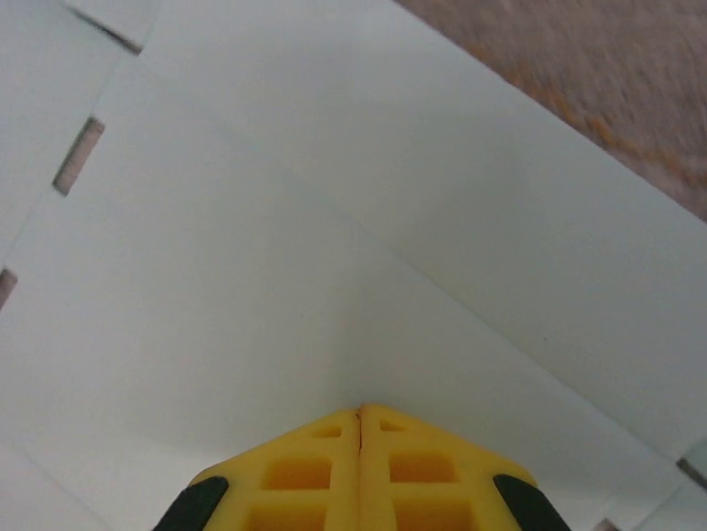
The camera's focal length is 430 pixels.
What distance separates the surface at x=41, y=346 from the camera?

About 110mm

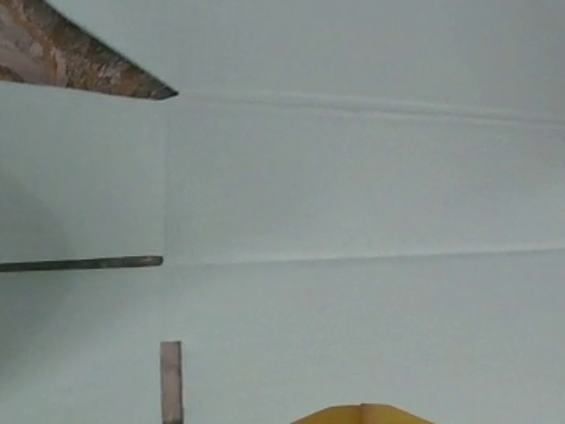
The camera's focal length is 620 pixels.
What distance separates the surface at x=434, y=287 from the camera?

About 172mm

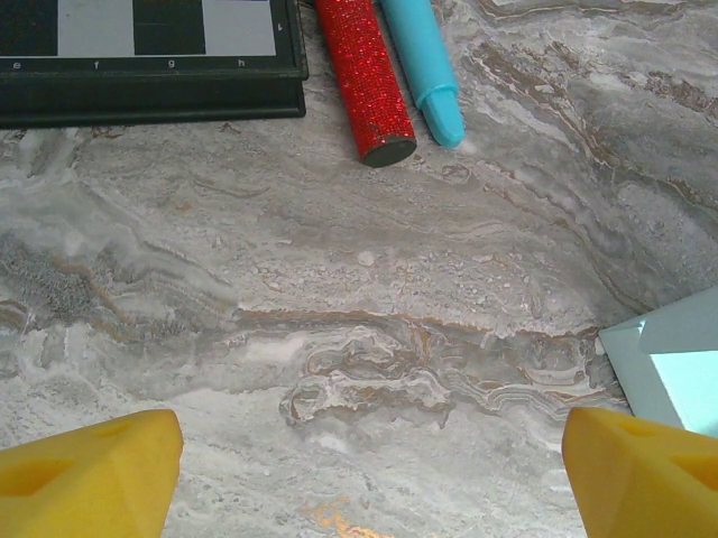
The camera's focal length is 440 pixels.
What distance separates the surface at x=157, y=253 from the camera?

About 268mm

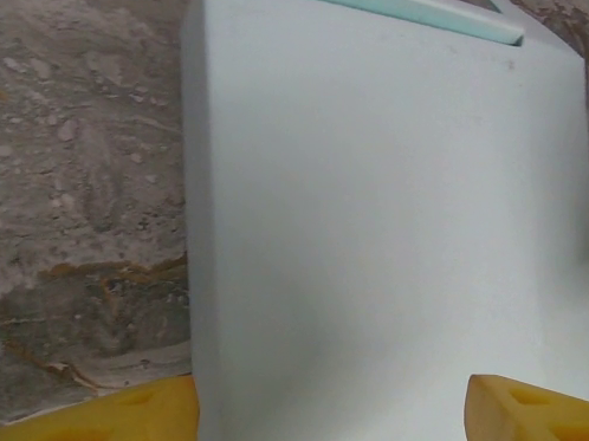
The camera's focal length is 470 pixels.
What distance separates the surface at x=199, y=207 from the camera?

About 112mm

